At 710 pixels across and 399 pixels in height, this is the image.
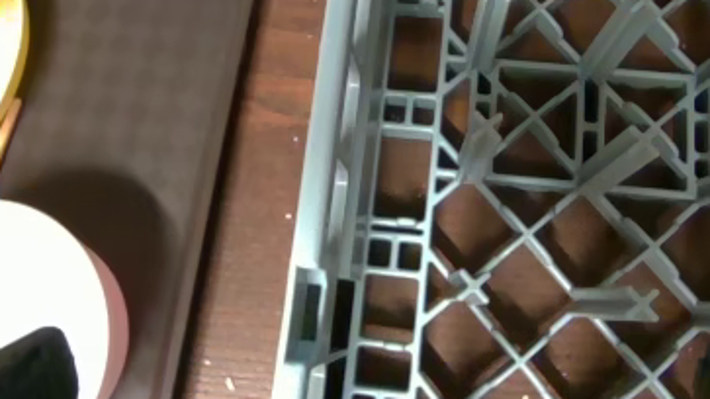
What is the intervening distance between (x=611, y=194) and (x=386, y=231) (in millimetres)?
103

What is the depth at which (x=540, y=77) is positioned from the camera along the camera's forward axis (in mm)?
296

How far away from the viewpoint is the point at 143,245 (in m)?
0.314

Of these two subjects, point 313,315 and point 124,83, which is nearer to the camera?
point 313,315

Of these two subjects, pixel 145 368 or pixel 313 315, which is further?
pixel 145 368

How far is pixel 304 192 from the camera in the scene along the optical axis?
8.27 inches

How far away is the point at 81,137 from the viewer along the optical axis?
12.85 inches

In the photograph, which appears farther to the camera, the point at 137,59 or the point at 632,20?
the point at 137,59

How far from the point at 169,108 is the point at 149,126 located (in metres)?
0.013

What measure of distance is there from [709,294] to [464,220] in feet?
0.369

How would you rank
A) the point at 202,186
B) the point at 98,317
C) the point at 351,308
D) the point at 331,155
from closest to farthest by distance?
the point at 331,155 < the point at 98,317 < the point at 351,308 < the point at 202,186

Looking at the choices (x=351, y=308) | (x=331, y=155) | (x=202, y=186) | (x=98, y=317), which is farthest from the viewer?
(x=202, y=186)

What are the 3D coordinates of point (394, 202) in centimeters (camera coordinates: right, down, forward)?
(1.9, 0.1, 30.2)

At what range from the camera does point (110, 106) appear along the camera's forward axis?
1.074 ft

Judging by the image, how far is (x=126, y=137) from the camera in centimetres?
32.4

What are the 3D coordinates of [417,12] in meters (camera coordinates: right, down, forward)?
(0.031, -0.093, 0.308)

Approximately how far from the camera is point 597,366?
0.282 meters

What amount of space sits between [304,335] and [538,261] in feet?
0.426

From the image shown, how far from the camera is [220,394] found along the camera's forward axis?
0.303 m

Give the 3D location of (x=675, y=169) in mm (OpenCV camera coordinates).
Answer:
(145, -14, 280)

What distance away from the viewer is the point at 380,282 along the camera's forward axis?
0.967 feet

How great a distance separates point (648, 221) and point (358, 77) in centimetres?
14.8

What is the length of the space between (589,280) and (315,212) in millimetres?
146
